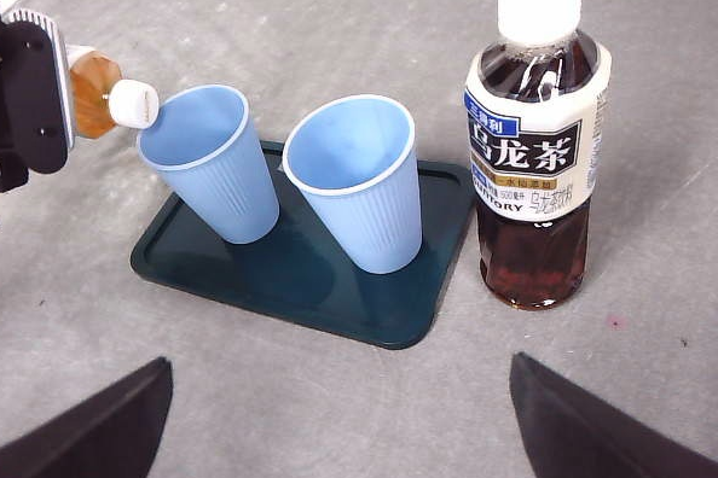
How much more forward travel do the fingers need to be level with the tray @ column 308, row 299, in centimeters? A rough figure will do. 25 cm more.
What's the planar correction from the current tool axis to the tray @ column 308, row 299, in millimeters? Move the gripper 24 mm left and 113 mm down.
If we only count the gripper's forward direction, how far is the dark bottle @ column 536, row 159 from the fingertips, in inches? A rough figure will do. About 5 in.
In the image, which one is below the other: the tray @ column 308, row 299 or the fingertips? The fingertips appear below the tray @ column 308, row 299 in the image.
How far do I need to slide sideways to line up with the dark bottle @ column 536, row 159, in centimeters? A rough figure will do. Maybe 9 cm right.
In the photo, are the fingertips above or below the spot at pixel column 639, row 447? The fingertips appear above the spot at pixel column 639, row 447 in the photo.
